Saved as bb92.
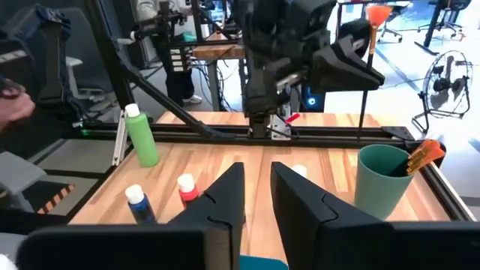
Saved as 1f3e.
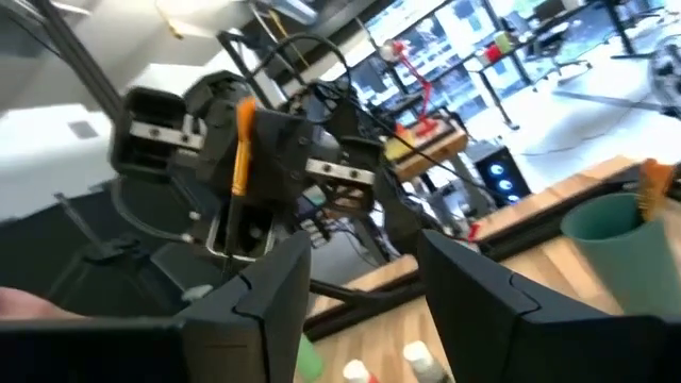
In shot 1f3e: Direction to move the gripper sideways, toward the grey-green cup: right.
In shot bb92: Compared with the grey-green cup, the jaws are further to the left in the image.
